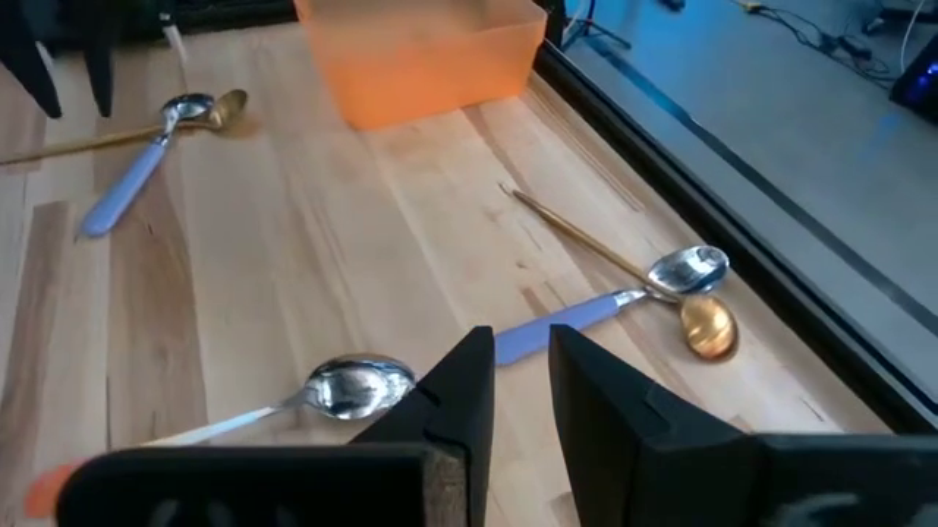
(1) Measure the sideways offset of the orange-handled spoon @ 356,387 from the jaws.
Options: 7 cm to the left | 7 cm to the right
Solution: 7 cm to the left
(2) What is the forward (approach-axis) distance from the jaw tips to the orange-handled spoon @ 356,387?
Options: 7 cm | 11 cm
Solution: 11 cm
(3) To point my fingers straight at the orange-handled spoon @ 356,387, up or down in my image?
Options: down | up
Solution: down
